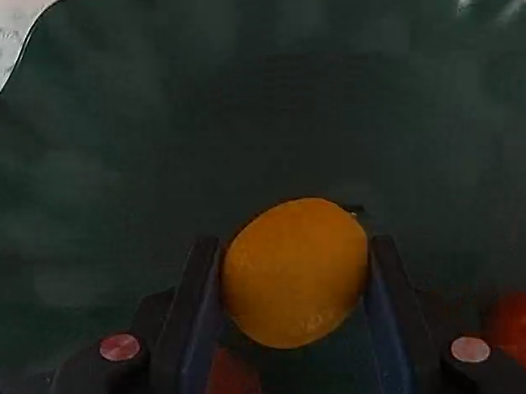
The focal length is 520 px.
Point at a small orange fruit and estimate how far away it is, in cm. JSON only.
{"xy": [296, 271], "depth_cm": 10.5}
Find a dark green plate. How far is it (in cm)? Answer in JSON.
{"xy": [249, 63], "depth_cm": 18.0}
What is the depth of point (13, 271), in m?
0.128
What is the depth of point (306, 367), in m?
0.144
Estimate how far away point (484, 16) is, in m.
0.195
